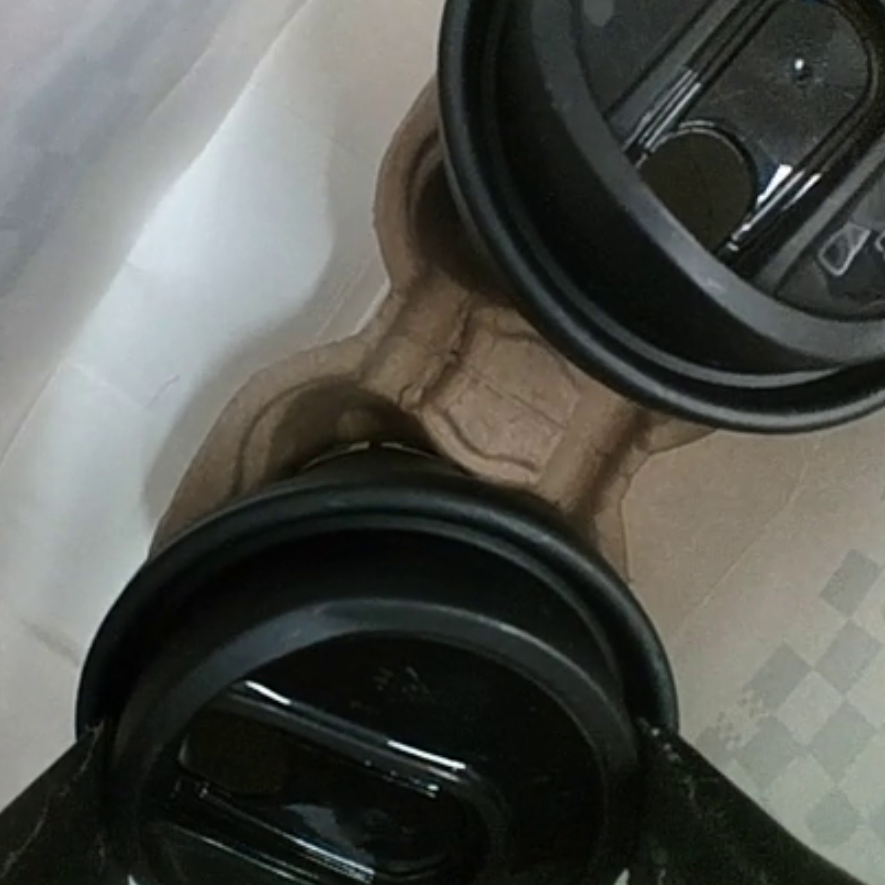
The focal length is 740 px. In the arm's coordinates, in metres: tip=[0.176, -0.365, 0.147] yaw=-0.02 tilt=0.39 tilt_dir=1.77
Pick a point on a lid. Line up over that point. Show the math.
Lid: pixel (378, 684)
Going straight down, the gripper lands at: (376, 771)
Error right in the picture ≈ 0.002 m
Error up in the picture ≈ 0.021 m
Picture right, in the arm's axes = (cos(yaw), sin(yaw)) = (cos(-0.02), sin(-0.02)) = (1.000, -0.020)
Picture up, in the arm's axes = (-sin(yaw), cos(yaw)) = (0.020, 1.000)
Move = error right × picture right + error up × picture up = 0.002 × (1.000, -0.020) + 0.021 × (0.020, 1.000) = (0.002, 0.021) m
Target = tip + move = (0.176, -0.365) + (0.002, 0.021) = (0.178, -0.344) m
Distance to move = √(0.002² + 0.021²) = 0.021 m
Already lined up (within 0.02 m)? 0.021 ≥ 0.02, so no
